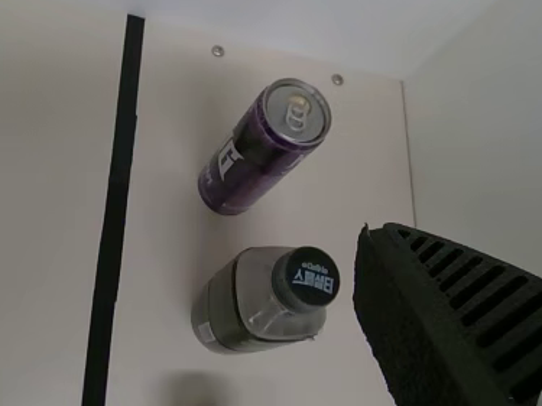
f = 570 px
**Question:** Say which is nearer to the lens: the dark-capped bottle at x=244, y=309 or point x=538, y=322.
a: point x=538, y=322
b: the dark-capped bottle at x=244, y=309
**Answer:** a

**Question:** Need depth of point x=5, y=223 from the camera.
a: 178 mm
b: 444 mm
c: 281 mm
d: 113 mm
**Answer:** b

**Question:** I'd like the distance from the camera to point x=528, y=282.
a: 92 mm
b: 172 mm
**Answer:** a

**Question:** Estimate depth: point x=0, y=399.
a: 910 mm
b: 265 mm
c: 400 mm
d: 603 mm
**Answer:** c

